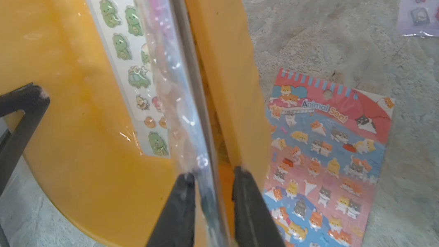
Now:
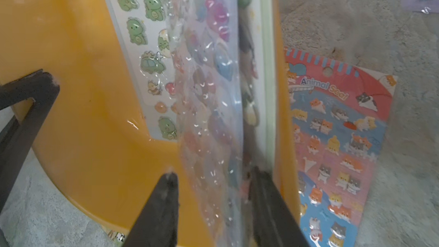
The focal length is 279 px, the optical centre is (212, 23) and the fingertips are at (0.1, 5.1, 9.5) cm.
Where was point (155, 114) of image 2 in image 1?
[145, 129]
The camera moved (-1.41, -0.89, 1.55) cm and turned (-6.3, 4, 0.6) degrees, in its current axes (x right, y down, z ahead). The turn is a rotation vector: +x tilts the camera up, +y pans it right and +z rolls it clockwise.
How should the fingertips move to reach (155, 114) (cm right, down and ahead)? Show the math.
Match in image 1: (145, 129)
Lens distortion: small, but non-square pixels can throw off triangulation
Depth ≈ 22.5 cm
Right of the camera ≈ -4.6 cm
Down from the camera ≈ 6.8 cm
Offset = (right, down, depth) − fingertips = (-4.6, 6.8, 22.5) − (0.1, 5.1, 9.5) = (-4.7, 1.7, 13.0) cm
Between the fingers? no
